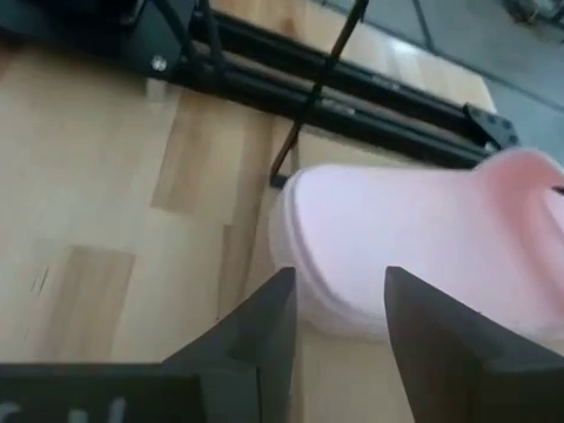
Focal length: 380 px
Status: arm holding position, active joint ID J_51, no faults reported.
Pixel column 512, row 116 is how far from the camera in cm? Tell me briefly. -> Estimated at 232.4 cm.
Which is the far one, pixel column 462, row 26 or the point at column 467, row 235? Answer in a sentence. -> Pixel column 462, row 26, it's more distant.
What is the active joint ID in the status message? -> The active joint is J_51.
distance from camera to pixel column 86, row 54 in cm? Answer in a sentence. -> I'd say 23.3 cm.
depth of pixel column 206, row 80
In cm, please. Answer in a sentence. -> The depth is 27.0 cm.
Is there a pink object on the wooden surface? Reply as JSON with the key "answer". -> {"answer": "yes"}
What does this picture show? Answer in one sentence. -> It shows a dark gripper near a pale pink object with a rounded end on a wooden surface, with black rails behind it.
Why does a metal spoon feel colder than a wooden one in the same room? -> Metal conducts heat away from your hand faster than wood does.
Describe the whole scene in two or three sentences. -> A pale pink object with a rounded end and a curved pink band lies on a light wooden surface made of joined planks. Dark gripper fingers reach in from the bottom of the view. Behind the pink object, black metal rails and thin dark rods or cables run across the surface.
